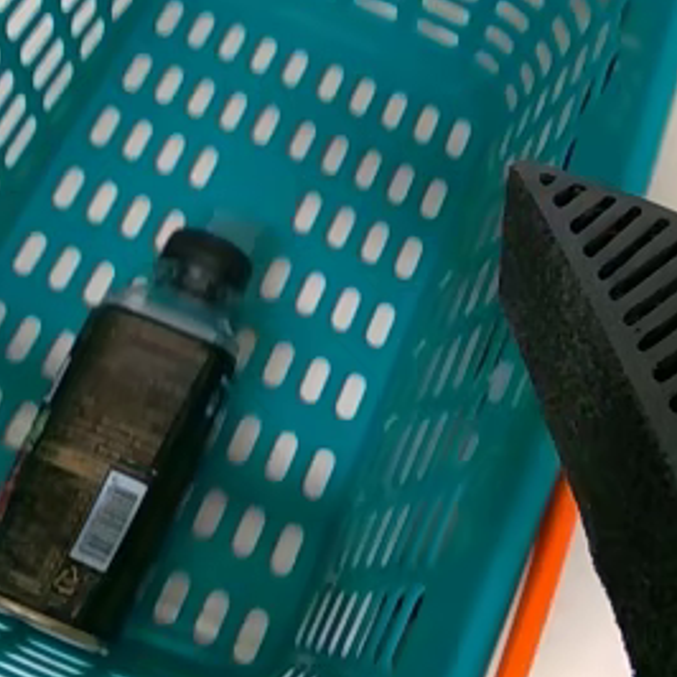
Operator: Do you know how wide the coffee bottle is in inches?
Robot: 2.4 inches
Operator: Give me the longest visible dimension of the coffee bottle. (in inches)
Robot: 6.2 inches
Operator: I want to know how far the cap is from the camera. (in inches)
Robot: 16.1 inches
